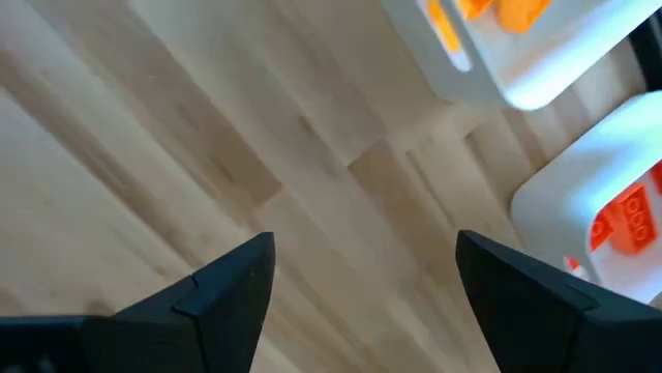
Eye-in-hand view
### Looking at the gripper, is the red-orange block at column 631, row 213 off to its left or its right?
Right.

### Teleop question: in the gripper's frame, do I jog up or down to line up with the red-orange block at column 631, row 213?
Down.

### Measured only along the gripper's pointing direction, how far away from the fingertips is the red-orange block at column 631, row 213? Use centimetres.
About 18 centimetres.

